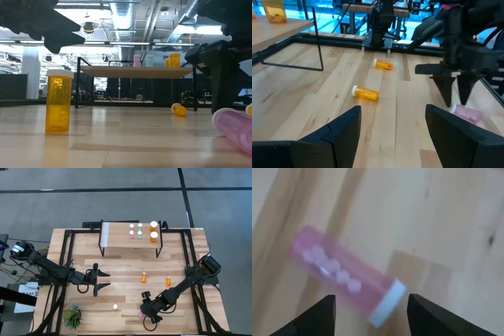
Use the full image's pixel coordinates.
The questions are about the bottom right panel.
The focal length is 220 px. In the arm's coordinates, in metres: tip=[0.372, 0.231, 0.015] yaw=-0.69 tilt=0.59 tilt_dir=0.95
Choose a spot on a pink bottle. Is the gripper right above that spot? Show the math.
Pink bottle: at (345, 284)
Where the gripper would land: (373, 303)
Gap right in the picture ≈ -0.015 m
Gap up in the picture ≈ 0.011 m
Picture right, in the arm's axes = (cos(yaw), sin(yaw)) = (cos(-0.69), sin(-0.69)) = (0.771, -0.637)
Picture up, in the arm's axes = (-sin(yaw), cos(yaw)) = (0.637, 0.771)
Move = gap right * picture right + gap up * picture up = -0.015 * (0.771, -0.637) + 0.011 * (0.637, 0.771) = (-0.005, 0.018) m
Target = tip + move = (0.372, 0.231) + (-0.005, 0.018) = (0.367, 0.249) m
Length of the move = sqrt((-0.005)^2 + 0.018^2) = 0.019 m
Lined up (within 0.02 m)? 0.019 < 0.02, so yes
